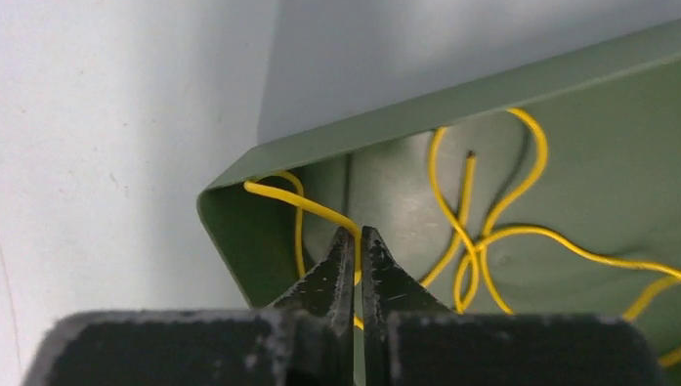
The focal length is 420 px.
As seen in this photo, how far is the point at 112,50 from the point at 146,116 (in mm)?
31

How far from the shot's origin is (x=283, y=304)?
79 millimetres

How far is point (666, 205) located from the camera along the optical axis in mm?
190

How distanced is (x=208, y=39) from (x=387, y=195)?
4.14 inches

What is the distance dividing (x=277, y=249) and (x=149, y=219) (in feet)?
0.246

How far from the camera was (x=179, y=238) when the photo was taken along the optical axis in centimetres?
21.8

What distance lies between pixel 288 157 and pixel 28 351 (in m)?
0.221

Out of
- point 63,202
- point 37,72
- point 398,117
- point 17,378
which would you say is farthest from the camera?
point 17,378

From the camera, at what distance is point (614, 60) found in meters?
0.134

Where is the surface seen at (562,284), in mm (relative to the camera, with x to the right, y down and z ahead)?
(113, 47, 210)

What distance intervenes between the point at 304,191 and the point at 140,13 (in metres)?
0.104

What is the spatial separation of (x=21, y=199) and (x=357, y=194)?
0.169 meters

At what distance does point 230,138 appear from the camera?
19.7 cm

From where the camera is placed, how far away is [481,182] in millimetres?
193

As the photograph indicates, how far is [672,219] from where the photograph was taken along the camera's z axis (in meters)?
0.192

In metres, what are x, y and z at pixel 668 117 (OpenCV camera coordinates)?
(0.144, -0.033, 0.176)

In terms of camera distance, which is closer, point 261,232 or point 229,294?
point 261,232

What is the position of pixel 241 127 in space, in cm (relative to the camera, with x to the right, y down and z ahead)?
(-4.5, -3.0, 19.4)

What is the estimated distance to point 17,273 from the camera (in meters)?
0.233

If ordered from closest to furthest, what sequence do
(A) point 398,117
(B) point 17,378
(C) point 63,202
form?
(A) point 398,117, (C) point 63,202, (B) point 17,378

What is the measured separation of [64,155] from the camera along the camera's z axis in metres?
0.206

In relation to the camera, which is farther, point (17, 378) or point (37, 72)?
point (17, 378)
